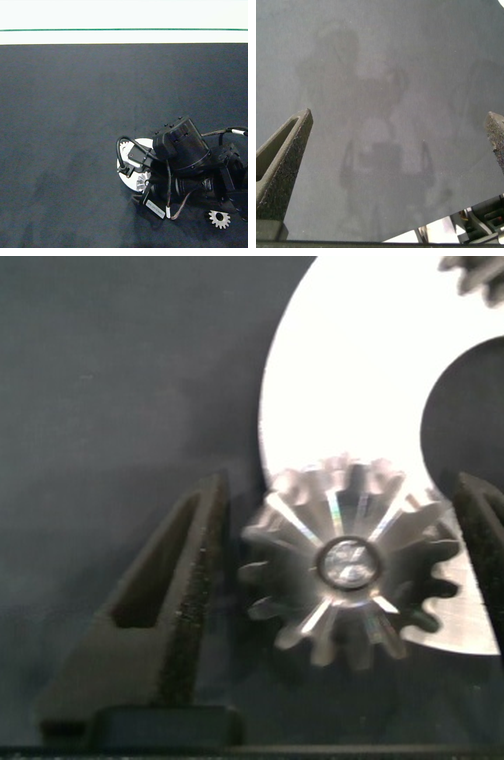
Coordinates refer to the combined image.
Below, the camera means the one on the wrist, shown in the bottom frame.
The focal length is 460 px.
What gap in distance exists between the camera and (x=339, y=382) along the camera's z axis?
0.385 ft

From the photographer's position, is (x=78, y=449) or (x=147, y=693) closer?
(x=147, y=693)

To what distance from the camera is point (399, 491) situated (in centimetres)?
9.9

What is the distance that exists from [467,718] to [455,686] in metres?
0.013

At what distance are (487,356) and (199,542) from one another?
92 millimetres

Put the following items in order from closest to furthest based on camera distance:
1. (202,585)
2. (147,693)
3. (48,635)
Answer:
1. (147,693)
2. (202,585)
3. (48,635)

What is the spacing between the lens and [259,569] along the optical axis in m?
0.104

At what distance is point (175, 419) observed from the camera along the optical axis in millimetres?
136

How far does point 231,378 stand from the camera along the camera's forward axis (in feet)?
0.431

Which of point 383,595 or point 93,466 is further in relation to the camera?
point 93,466

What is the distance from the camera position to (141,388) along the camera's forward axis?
0.446 feet

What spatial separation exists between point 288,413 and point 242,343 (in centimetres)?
2.6

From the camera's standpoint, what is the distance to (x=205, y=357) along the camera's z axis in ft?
0.430

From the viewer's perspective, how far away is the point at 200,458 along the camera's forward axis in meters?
0.138

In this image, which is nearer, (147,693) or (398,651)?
(147,693)

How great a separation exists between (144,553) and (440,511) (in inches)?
2.56

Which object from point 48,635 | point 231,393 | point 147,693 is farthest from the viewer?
point 48,635

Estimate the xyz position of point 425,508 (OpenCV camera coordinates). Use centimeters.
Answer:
(3.9, 0.0, 9.9)

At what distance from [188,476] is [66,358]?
4.9cm

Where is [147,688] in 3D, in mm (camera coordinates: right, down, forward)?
(-15, 27, 69)

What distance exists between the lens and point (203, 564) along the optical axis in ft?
0.323

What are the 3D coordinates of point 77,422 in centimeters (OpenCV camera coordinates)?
(-5.2, -2.5, 14.1)

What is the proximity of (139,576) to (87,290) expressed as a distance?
8.9 centimetres
